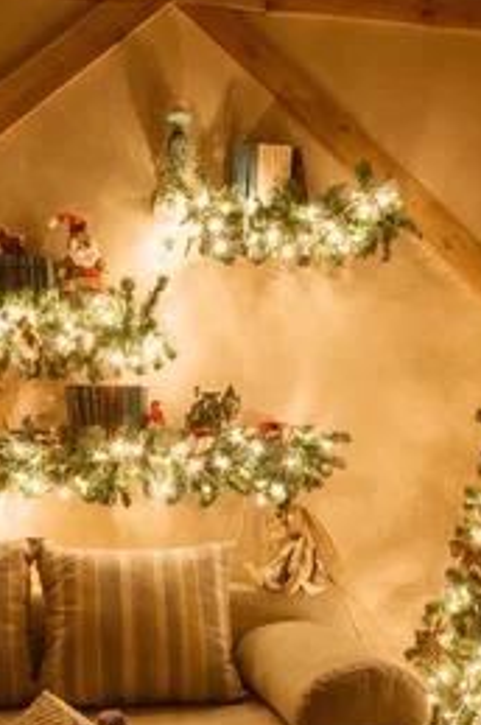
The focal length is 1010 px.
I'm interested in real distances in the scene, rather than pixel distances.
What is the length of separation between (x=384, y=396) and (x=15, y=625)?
1614 mm

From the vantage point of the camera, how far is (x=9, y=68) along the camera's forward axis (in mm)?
3556

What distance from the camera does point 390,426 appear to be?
3.66 metres

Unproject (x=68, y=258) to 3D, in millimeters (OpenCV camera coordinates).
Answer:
(-555, -323, 3333)

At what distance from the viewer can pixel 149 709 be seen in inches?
104

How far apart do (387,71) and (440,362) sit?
41.7 inches

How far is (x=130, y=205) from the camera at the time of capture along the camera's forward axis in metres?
3.54

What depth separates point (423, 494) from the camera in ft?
12.0

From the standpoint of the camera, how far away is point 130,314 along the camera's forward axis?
3240 mm

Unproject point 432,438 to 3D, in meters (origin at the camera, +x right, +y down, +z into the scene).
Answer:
(0.70, 0.28, 3.70)

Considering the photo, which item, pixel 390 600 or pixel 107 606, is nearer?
pixel 107 606

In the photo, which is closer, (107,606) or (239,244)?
(107,606)

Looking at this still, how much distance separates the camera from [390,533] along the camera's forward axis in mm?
3609

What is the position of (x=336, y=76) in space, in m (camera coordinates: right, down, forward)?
(0.34, -0.99, 3.80)

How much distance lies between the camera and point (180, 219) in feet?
11.4

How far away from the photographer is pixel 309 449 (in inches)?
127

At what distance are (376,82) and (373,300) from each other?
79 centimetres

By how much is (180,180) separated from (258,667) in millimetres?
1607

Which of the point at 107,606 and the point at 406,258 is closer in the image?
the point at 107,606

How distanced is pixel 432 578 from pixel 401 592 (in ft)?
0.42

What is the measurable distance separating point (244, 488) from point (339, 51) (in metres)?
1.64
